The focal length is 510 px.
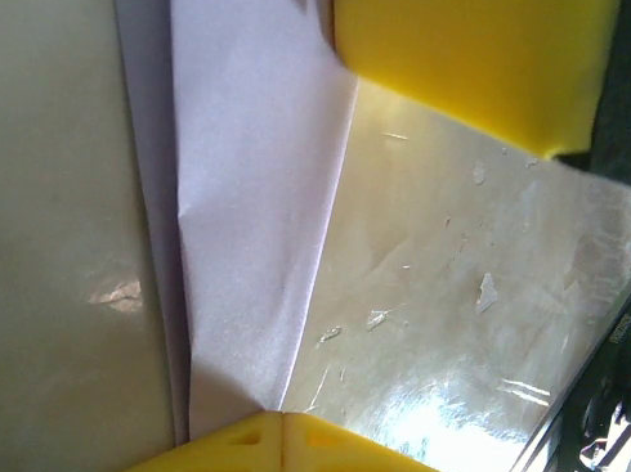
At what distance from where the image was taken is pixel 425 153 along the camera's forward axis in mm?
119

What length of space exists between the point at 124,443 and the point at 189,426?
0.038ft

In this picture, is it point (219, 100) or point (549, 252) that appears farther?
point (549, 252)

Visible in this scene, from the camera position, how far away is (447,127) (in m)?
0.125

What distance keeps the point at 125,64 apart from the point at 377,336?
0.082 meters

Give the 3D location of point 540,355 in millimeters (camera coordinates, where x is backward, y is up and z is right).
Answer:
(-228, -53, 99)

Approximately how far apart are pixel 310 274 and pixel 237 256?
0.062 ft

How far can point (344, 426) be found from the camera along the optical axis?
0.375 feet

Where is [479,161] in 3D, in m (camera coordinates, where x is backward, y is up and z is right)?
(-0.142, 0.020, 0.044)

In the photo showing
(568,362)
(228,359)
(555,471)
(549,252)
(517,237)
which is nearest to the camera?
(228,359)

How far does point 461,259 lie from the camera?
145 mm

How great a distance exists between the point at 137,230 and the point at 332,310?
49 millimetres

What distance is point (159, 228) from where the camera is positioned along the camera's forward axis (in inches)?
2.68

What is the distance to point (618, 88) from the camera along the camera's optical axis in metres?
0.059

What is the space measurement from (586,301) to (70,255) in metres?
0.280

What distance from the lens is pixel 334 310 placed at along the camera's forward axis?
0.338 ft

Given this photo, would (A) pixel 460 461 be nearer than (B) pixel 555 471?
Yes

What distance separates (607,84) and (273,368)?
6.6cm

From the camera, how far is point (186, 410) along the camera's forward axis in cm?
7.7

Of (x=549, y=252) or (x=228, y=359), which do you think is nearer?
(x=228, y=359)

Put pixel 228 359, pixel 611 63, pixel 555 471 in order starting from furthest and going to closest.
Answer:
pixel 555 471
pixel 228 359
pixel 611 63

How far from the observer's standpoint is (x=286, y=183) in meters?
0.085

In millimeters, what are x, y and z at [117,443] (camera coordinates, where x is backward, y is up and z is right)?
(-69, -29, -28)
